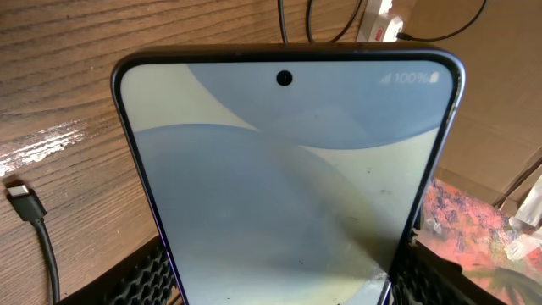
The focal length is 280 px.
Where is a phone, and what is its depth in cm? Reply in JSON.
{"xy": [286, 135], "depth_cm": 6.3}
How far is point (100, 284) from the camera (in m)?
0.062
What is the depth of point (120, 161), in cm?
20.8
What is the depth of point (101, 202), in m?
0.211
